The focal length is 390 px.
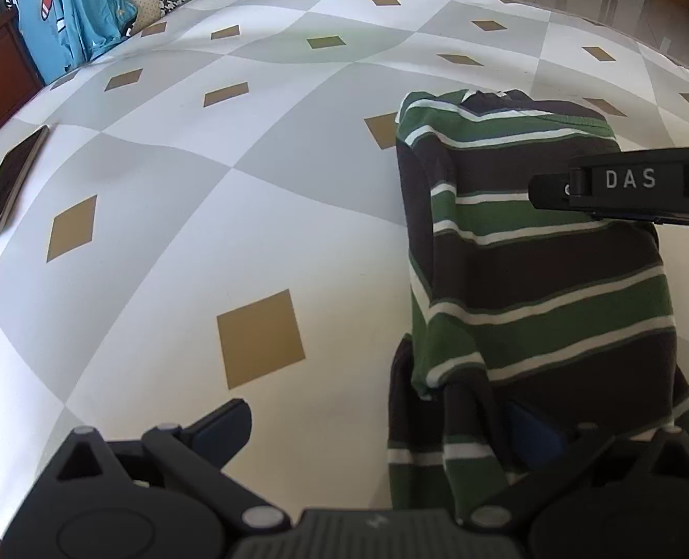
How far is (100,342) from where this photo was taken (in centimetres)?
19.4

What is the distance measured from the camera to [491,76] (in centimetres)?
33.8

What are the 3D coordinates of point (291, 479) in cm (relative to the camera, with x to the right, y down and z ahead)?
(-2.6, 9.0, 15.8)

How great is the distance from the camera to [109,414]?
0.573 feet

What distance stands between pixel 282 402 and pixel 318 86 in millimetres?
271

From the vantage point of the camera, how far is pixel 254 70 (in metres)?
0.363

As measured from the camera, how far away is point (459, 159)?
0.721ft

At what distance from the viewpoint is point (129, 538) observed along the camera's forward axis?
0.047 m

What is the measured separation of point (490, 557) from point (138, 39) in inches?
29.31

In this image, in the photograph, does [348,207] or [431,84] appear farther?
[431,84]

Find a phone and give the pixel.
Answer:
(3, 192)

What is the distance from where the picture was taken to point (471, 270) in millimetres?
179

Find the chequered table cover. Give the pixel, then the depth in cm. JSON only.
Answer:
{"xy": [264, 189], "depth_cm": 25.0}

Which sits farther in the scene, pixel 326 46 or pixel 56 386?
pixel 326 46

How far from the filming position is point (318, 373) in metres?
0.184

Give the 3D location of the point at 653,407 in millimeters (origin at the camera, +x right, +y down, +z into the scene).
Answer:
(138, 55, 124)

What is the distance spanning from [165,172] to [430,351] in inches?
8.96

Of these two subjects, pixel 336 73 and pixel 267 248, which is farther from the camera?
pixel 336 73

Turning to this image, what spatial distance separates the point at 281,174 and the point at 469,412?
0.643 feet
